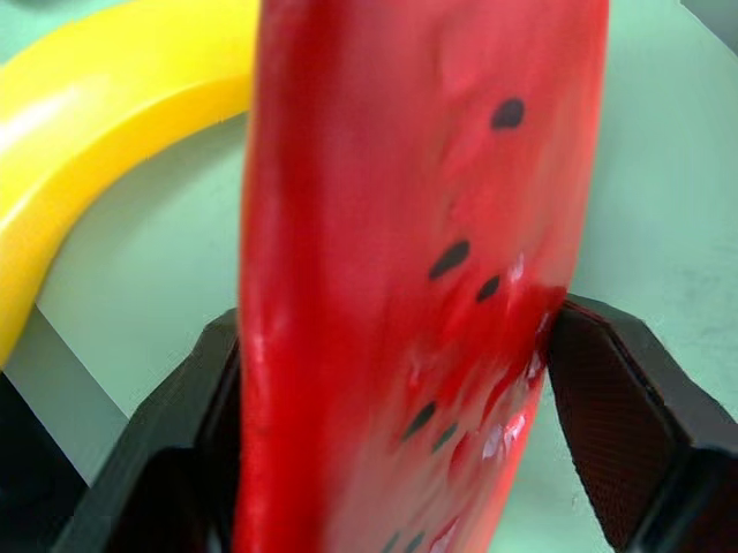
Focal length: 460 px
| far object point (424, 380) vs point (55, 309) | point (55, 309) |
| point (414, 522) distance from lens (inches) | 3 |
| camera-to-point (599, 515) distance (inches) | 3 |
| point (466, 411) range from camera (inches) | 3 |
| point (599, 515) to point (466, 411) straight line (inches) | 1 |
